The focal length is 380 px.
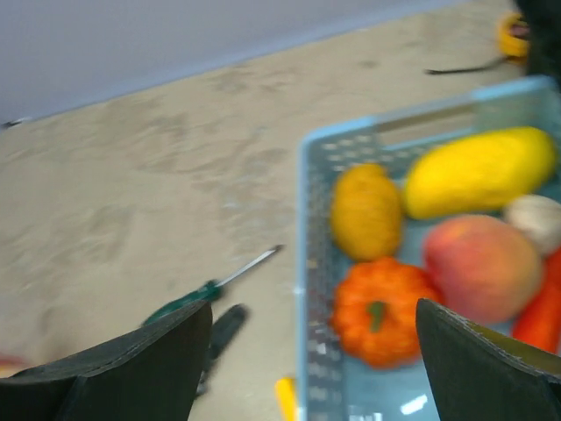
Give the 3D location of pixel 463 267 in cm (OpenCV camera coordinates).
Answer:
(11.6, 3.6, 23.1)

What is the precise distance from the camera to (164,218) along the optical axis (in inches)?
18.65

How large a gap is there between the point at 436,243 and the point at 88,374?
0.233 m

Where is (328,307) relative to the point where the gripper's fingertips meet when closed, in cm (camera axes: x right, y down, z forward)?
(2.6, 3.7, 14.7)

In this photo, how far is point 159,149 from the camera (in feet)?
1.780

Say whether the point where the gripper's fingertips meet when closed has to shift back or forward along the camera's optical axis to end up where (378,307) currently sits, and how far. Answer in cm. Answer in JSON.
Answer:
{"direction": "forward", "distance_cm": 11.5}

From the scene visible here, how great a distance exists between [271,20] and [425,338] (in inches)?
19.86

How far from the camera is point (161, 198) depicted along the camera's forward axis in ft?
1.617

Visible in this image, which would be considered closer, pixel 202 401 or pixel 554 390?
pixel 554 390

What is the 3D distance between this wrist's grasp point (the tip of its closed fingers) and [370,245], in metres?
0.170

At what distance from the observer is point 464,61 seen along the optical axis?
0.404m

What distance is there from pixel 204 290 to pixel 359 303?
169mm

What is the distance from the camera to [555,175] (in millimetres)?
286

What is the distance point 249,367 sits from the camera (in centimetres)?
34.2

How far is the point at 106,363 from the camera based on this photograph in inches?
3.22

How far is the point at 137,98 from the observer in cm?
62.5

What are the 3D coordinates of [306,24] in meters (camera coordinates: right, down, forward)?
(0.036, -0.256, 0.522)

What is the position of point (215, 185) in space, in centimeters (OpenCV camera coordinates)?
(-7.7, -3.0, 46.5)

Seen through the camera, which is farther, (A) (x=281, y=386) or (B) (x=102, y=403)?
(A) (x=281, y=386)

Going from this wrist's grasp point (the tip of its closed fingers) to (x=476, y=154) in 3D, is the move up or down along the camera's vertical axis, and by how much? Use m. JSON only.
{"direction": "up", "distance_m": 0.082}

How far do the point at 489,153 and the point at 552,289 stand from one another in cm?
10.8

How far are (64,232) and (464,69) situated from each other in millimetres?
541

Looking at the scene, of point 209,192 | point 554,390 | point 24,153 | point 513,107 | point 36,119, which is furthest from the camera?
point 36,119

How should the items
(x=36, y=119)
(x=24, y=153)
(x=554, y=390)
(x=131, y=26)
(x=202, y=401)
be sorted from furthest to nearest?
(x=36, y=119) → (x=24, y=153) → (x=131, y=26) → (x=202, y=401) → (x=554, y=390)

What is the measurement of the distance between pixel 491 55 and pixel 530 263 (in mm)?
269

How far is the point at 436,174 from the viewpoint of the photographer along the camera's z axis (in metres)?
0.297

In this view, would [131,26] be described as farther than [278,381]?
Yes
